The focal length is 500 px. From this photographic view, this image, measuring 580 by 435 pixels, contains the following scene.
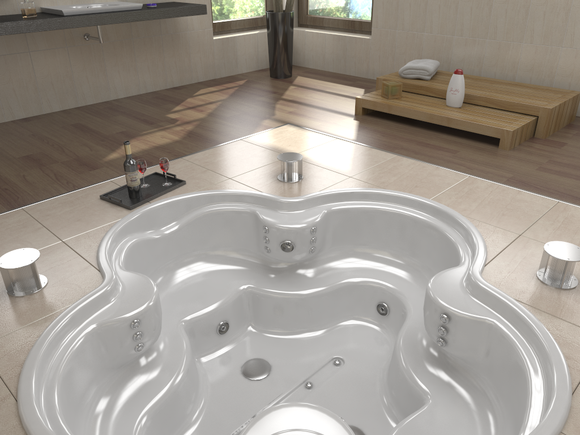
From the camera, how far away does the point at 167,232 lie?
2654 millimetres

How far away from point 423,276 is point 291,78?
3.28 m

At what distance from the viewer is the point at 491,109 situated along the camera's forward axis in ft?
12.1

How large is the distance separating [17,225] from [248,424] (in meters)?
1.67

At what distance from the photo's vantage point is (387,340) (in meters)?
2.64

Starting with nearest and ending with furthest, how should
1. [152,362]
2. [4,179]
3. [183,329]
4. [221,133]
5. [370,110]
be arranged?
1. [152,362]
2. [183,329]
3. [4,179]
4. [221,133]
5. [370,110]

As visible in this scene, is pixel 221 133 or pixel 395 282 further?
pixel 221 133

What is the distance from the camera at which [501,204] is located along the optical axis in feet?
8.56

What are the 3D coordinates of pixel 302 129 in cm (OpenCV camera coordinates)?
(10, -66, 376)

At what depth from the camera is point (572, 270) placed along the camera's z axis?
195cm

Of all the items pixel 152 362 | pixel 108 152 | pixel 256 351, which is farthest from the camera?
pixel 108 152

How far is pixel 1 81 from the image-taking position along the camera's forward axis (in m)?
3.89

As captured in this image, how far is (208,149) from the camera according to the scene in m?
3.39

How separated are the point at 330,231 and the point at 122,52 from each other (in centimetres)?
291

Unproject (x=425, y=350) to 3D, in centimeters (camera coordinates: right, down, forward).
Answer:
(59, 58, 220)

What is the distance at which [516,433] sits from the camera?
168 cm

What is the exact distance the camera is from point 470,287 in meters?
2.01

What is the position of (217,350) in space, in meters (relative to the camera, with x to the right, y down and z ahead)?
(-0.37, 0.68, 2.57)

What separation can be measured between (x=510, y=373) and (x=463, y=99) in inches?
95.5

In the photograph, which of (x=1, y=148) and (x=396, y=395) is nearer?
(x=396, y=395)

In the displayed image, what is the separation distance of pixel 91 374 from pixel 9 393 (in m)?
0.39

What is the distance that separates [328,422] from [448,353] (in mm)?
849

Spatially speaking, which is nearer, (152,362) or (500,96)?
(152,362)
